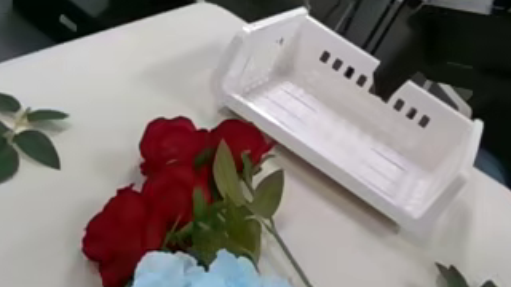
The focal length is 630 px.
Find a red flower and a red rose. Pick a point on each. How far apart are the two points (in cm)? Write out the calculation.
Red flower: pixel (125, 231), depth ~ 53.0 cm
Red rose: pixel (162, 142), depth ~ 68.0 cm
Difference across the image ~ 7.0 cm
Depth difference = 68.0 - 53.0 = 15.0 cm
Straight-line distance = sqrt(difference across the image**2 + depth difference**2) = sqrt(7.0**2 + 15.0**2) = 16.6 cm
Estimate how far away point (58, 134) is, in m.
0.69
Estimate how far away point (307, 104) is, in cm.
105.4
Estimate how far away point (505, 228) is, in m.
1.02
